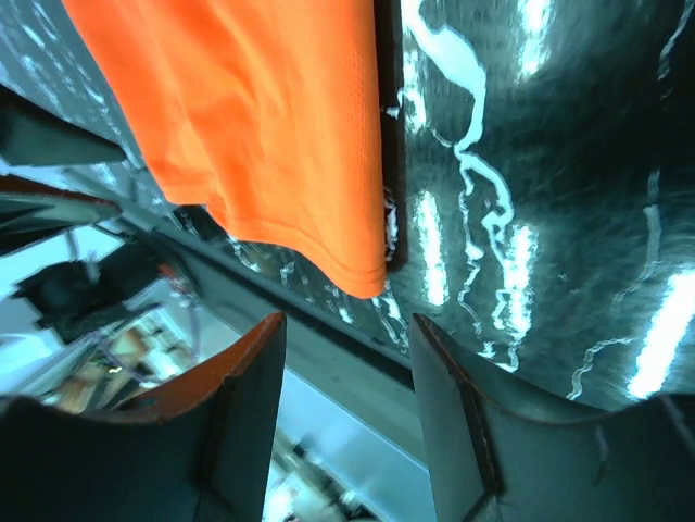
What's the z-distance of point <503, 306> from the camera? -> The camera is 6.7 in from point <503, 306>.
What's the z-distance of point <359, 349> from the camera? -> The camera is 12.2 in from point <359, 349>.
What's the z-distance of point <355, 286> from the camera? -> The camera is 7.9 in from point <355, 286>.
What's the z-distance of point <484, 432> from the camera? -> The camera is 2.7 in from point <484, 432>.
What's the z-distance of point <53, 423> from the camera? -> The camera is 1.5 in from point <53, 423>.
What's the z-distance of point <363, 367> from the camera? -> The camera is 12.5 in from point <363, 367>.
